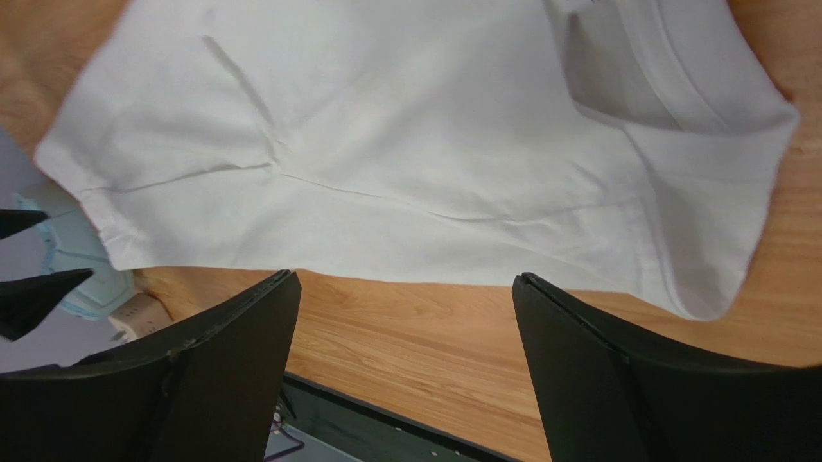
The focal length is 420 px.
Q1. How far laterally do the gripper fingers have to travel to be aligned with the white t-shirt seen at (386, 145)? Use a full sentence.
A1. The sideways correction needed to align the end effector with the white t-shirt seen at (386, 145) is 1.0 centimeters left.

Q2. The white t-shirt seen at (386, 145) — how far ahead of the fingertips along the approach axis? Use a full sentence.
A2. Along where the gripper points, the separation between its tips and the white t-shirt seen at (386, 145) is 9.8 centimeters.

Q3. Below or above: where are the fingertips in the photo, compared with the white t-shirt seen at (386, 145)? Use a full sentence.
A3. In the photo, the fingertips are below the white t-shirt seen at (386, 145).

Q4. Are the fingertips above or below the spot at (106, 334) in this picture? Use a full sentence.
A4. In the picture, the fingertips are above the spot at (106, 334).

